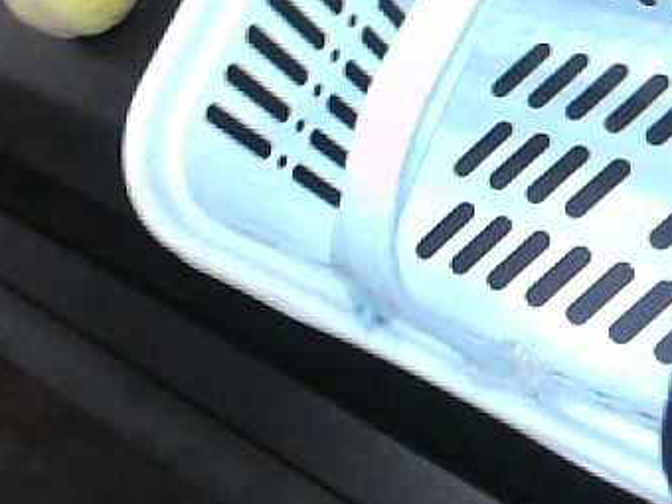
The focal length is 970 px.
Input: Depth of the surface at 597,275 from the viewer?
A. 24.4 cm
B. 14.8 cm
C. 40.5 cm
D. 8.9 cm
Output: C.
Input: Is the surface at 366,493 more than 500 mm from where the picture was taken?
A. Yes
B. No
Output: B.
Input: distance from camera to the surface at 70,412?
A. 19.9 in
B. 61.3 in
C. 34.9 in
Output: A.
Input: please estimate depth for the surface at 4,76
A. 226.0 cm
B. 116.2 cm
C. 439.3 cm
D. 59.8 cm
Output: D.
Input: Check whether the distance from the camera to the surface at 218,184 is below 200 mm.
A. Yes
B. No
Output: B.
